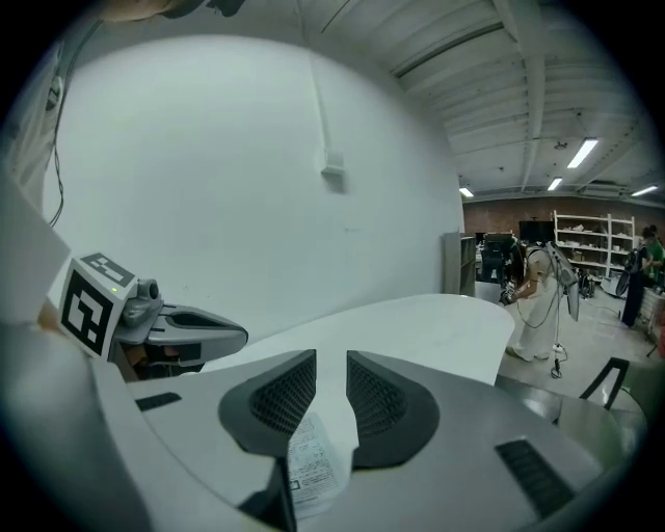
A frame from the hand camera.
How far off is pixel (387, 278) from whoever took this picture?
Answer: Close to 77.1 cm.
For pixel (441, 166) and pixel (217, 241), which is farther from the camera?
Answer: Pixel (441, 166) lies farther out.
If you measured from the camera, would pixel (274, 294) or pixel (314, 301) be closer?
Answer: The nearer one is pixel (274, 294).
